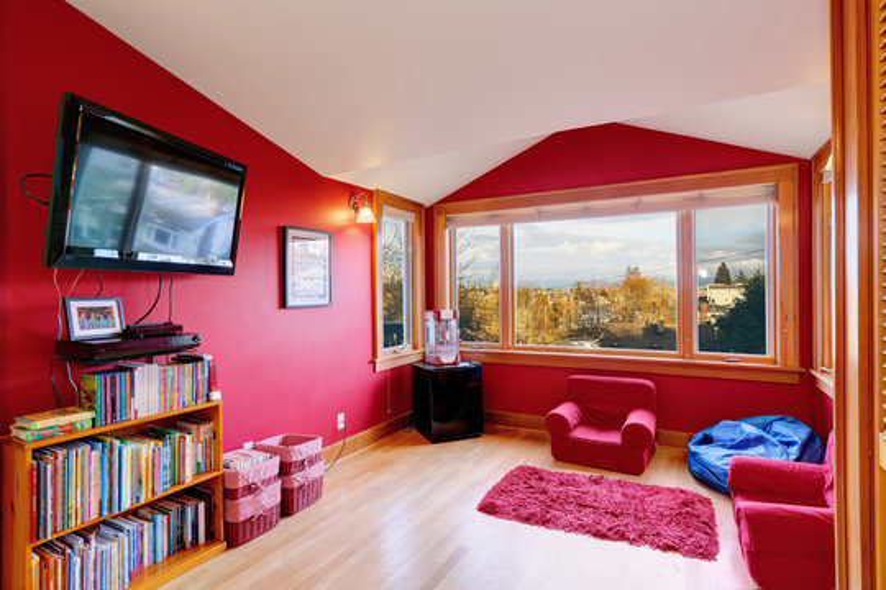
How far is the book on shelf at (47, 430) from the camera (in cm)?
185.2
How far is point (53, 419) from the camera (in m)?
1.910
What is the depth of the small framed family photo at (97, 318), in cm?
217.8
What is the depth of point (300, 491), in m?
2.943
